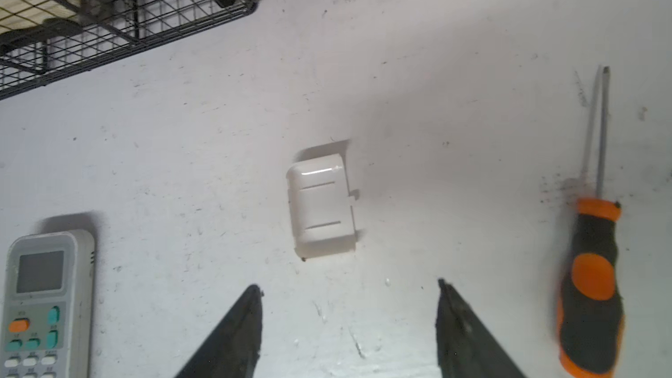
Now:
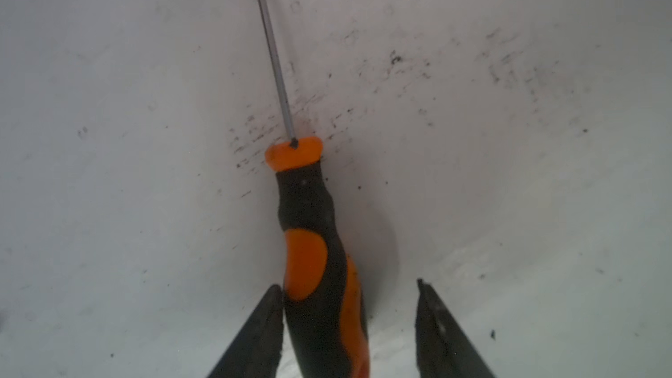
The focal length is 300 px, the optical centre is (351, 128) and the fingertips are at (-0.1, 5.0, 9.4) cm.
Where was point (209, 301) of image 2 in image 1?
[498, 279]
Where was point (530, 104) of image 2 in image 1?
out of view
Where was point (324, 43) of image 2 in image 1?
[622, 145]
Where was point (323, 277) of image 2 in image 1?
[613, 294]
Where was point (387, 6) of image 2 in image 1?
out of view
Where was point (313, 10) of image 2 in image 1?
[620, 122]
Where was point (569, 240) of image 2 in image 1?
out of view
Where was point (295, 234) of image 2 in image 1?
[595, 258]
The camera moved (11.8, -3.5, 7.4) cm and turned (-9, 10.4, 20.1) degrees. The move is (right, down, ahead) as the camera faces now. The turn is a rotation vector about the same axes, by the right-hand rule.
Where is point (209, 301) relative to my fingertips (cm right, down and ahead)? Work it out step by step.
In image 1: (498, 279)
Lens distortion: small
With the camera's turn undone = (498, 279) rotated by (9, -10.4, -20.1) degrees = (460, 173)
Shift in x = 460 - 209 = 251 px
Pixels from centre = 460 - 351 = 109 px
Depth = (focal length · move right - pixels from centre · move ahead) / shift = (300 · 11.8 - 109 · 7.4) / 251 = (3540 - 806.6) / 251 = 2733.4 / 251 = 10.9 cm
Right of the camera ≈ -5.2 cm
Down from the camera ≈ 5.9 cm
Offset = (right, down, depth) - fingertips = (-5.2, 5.9, 10.9) - (-0.1, 5.0, 9.4) = (-5.1, 0.9, 1.5) cm
Between the fingers? no
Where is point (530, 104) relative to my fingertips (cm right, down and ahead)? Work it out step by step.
In image 1: out of view, so can't triangulate
Depth ≈ 11.1 cm
Right of the camera = (x - centre x) · depth / focal length = (530 - 351) · 11.1 / 300 = 6.6 cm
Down from the camera = (y - centre y) · depth / focal length = (104 - 128) · 11.1 / 300 = -0.9 cm
Offset = (right, down, depth) - fingertips = (6.6, -0.9, 11.1) - (-0.1, 5.0, 9.4) = (6.7, -5.9, 1.7) cm
Between the fingers? no
